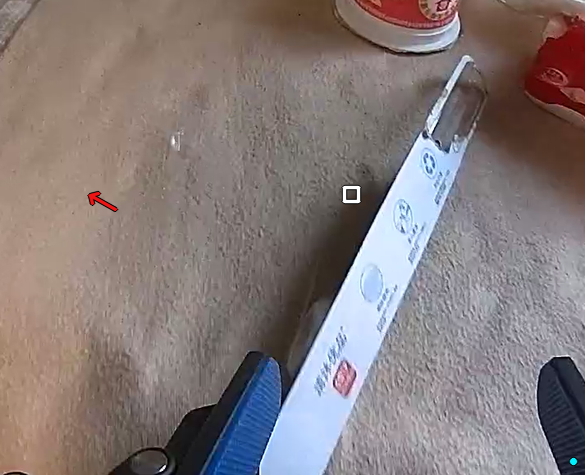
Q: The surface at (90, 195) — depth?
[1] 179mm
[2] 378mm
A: 1
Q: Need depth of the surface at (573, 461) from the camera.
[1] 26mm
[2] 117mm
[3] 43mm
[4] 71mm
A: 4
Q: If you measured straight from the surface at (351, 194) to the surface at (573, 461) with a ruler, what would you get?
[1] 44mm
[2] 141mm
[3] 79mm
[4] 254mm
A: 2
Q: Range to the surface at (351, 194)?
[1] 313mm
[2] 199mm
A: 2
